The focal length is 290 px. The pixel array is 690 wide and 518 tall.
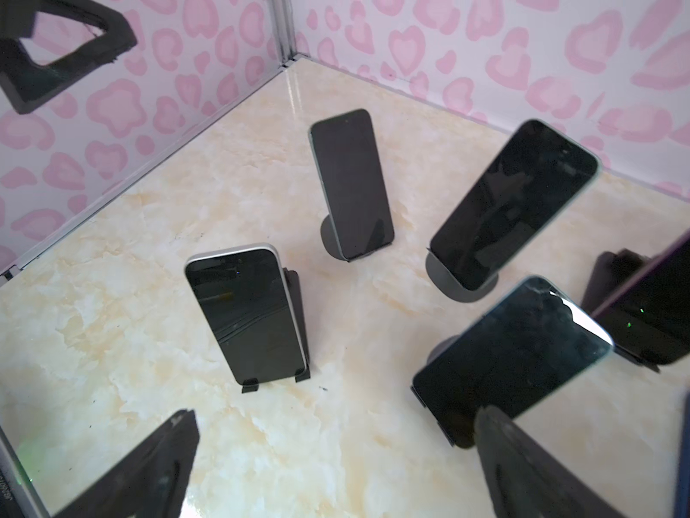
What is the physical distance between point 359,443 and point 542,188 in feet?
0.89

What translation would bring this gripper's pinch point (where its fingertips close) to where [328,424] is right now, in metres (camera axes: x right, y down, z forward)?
(-0.013, 0.105, 0.196)

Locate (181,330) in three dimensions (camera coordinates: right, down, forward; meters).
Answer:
(-0.196, 0.080, 0.340)

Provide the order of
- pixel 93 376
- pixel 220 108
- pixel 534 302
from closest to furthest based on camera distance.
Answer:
pixel 534 302
pixel 93 376
pixel 220 108

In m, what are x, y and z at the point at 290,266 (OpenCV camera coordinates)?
(-0.073, 0.009, 0.380)

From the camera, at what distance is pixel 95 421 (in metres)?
0.29

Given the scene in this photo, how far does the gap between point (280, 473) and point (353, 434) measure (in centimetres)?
7.7

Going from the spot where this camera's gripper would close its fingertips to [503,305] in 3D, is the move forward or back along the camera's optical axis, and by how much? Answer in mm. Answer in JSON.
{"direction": "forward", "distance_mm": 152}

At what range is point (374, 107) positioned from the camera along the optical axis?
0.54 m

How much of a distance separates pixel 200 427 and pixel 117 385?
4.32 inches

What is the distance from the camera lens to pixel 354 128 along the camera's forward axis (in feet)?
1.02

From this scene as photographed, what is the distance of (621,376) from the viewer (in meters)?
0.31

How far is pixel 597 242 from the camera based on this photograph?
385 mm

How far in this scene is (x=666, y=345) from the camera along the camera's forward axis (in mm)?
280

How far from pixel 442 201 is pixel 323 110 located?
0.28 meters

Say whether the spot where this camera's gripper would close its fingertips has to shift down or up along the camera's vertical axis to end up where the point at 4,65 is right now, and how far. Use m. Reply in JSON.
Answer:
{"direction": "up", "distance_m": 0.139}

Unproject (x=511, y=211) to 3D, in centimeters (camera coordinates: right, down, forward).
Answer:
(15.0, -4.0, 27.0)

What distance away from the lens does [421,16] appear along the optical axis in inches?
19.04

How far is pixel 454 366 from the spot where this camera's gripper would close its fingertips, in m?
0.20

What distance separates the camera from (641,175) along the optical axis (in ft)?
1.49

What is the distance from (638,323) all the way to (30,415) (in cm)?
62.3

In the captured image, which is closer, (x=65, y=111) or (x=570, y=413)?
(x=570, y=413)

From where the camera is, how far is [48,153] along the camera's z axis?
424 mm

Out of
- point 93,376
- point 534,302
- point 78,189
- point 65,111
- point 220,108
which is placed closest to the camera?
point 534,302

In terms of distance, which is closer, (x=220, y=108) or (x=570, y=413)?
(x=570, y=413)

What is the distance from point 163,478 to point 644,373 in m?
0.42

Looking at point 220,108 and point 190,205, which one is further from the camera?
point 220,108
